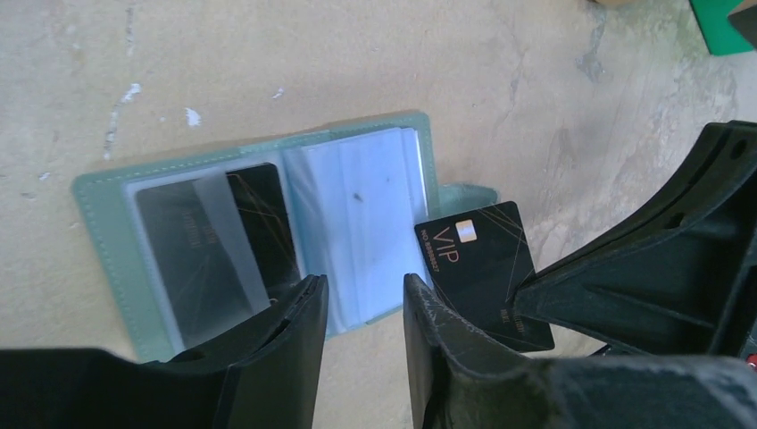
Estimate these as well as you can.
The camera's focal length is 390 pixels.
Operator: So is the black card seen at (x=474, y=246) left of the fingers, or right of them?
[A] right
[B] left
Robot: [A] right
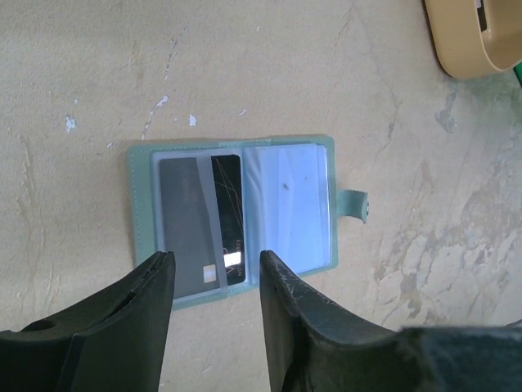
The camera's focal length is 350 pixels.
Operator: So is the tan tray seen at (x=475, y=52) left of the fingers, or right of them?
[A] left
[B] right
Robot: [B] right
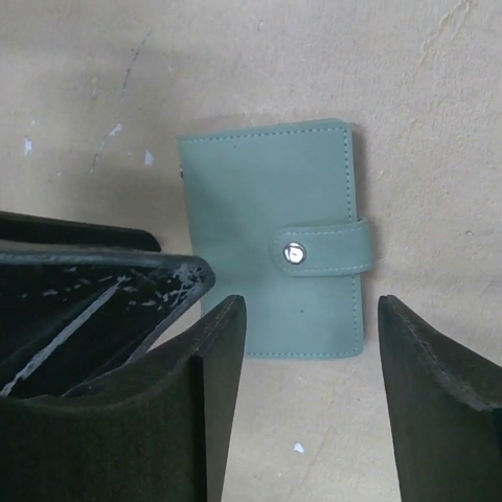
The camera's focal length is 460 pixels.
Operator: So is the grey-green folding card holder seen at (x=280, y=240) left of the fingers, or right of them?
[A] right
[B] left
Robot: [B] left
